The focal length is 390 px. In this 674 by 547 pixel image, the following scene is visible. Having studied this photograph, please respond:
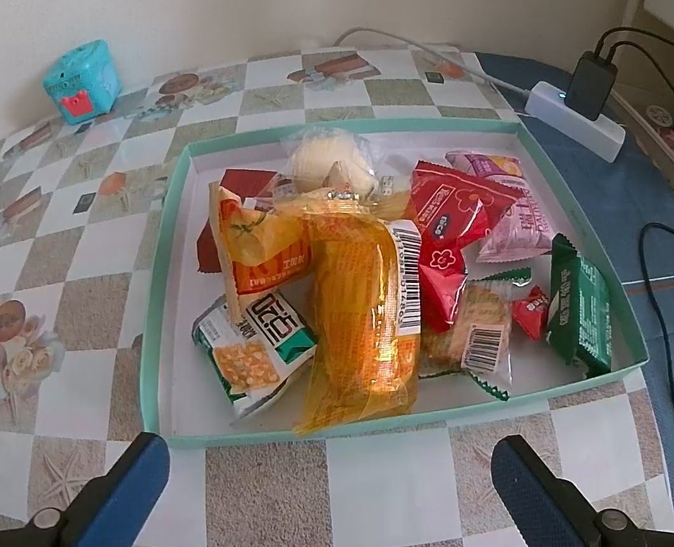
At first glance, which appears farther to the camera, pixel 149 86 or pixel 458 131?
pixel 149 86

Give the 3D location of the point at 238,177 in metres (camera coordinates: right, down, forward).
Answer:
(-0.069, -0.069, 0.264)

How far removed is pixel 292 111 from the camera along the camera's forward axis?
1.194 ft

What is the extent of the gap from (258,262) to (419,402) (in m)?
0.111

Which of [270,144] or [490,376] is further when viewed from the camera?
[270,144]

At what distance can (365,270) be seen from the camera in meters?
0.159

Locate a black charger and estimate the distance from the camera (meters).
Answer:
(582, 105), 0.323 meters

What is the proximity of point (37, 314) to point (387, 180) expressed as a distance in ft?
0.948

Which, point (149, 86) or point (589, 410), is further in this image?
point (149, 86)

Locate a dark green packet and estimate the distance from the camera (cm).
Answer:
(579,307), 18.7 cm

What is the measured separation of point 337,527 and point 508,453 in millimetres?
116

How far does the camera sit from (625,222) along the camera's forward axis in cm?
28.2

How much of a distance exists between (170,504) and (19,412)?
5.55 inches

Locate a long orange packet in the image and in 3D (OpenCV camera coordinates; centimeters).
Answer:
(361, 313), at (1.0, 1.6, 15.7)

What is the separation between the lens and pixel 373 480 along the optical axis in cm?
17.6

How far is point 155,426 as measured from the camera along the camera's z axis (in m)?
0.173

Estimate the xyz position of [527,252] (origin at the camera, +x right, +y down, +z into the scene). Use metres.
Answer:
(0.121, -0.016, 0.227)

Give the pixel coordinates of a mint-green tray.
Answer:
(159, 282)

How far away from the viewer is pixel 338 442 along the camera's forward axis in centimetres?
18.9

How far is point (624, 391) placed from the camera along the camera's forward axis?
19.6 centimetres

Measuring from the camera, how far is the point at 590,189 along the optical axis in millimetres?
304

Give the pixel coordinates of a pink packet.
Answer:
(516,218)

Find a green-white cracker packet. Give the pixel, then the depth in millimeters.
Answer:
[257,357], 186 millimeters
